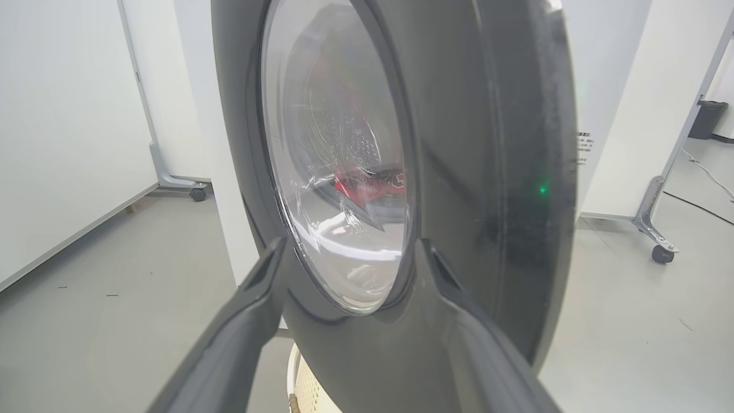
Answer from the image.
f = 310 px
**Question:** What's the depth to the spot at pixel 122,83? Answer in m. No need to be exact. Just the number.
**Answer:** 1.02

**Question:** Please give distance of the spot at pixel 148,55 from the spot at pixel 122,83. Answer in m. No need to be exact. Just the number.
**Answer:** 0.13

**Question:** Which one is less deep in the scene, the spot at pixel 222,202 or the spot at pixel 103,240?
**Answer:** spot at pixel 222,202

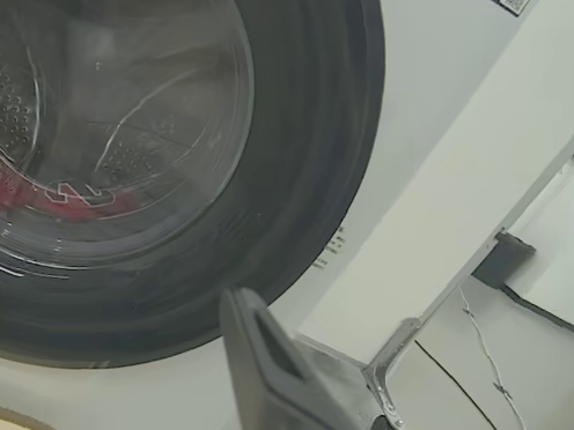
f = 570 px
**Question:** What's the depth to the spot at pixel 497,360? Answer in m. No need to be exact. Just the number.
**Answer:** 2.35

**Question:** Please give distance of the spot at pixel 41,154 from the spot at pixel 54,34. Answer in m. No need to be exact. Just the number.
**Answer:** 0.12

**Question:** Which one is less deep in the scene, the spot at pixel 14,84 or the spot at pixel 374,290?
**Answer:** spot at pixel 14,84

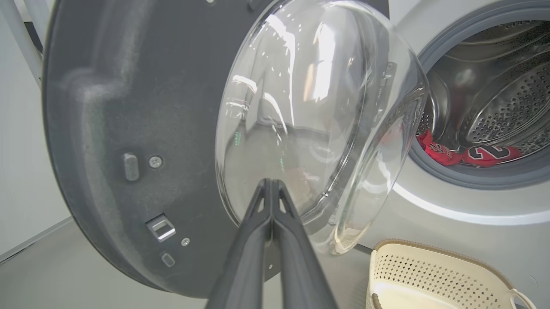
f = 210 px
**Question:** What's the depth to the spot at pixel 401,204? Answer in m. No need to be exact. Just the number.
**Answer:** 0.52

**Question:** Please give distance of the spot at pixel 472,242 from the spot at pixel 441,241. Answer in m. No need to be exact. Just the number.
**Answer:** 0.06

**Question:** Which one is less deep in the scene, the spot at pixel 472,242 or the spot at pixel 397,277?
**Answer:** spot at pixel 472,242

